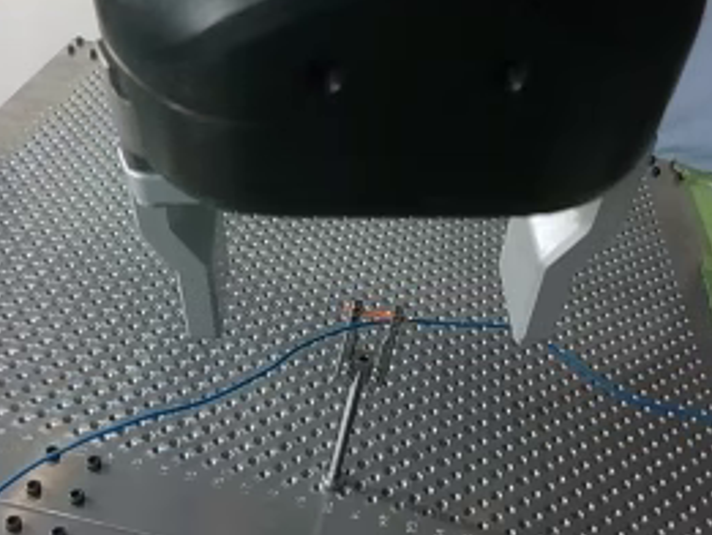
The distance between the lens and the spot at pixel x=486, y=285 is 825mm.
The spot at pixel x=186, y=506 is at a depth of 560mm.
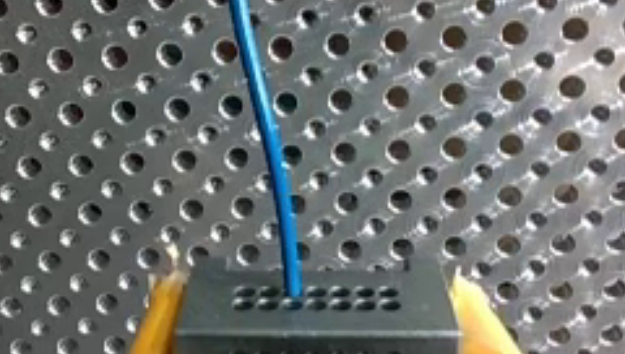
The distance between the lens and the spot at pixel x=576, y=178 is 288mm.
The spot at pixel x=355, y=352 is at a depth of 112mm.
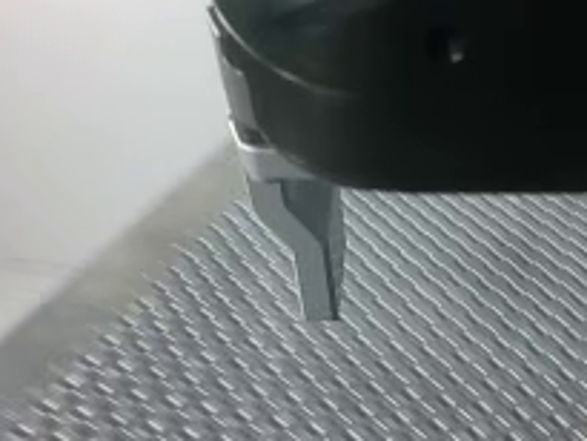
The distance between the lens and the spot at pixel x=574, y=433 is 424mm.
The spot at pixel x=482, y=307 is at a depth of 530mm.
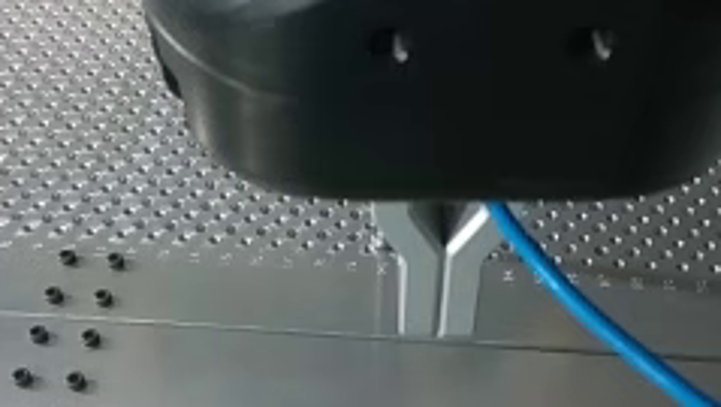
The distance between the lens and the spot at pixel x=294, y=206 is 614mm.
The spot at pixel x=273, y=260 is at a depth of 580mm.
